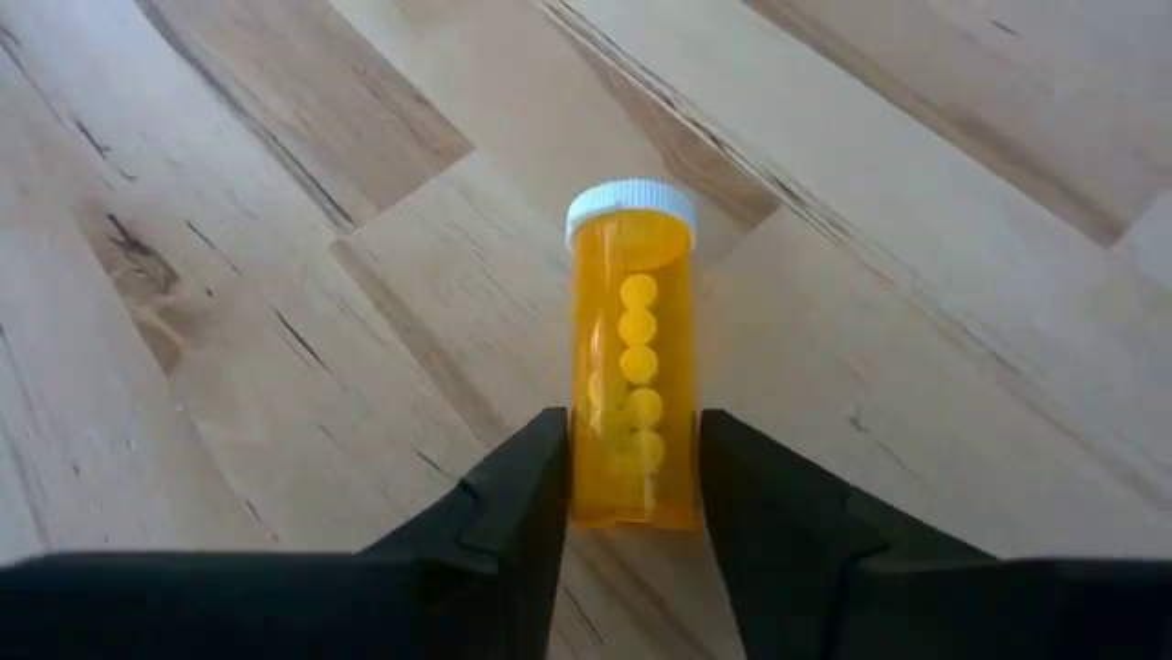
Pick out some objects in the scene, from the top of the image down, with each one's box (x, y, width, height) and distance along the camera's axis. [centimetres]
1. orange pill bottle: [566, 180, 135, 348], 9.7 cm
2. yellow pill: [619, 273, 38, 37], 10.3 cm
3. yellow pill: [619, 308, 38, 38], 10.1 cm
4. yellow pill: [619, 346, 38, 39], 9.9 cm
5. yellow pill: [626, 389, 37, 40], 9.8 cm
6. yellow pill: [630, 429, 35, 42], 9.6 cm

